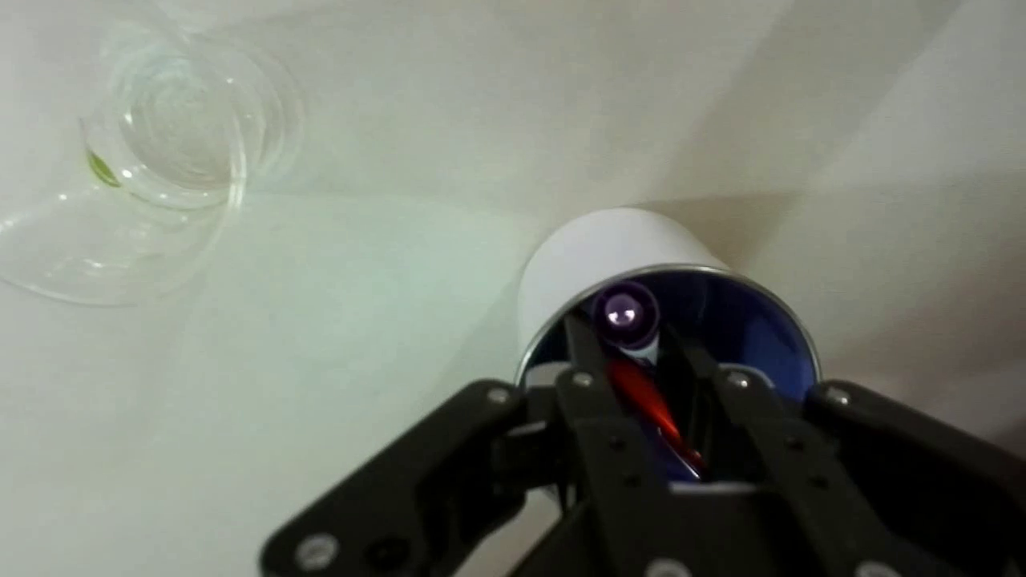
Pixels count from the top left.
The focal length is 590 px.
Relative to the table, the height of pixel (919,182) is 0 cm.
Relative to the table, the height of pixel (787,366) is 8 cm.
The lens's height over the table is 24 cm.
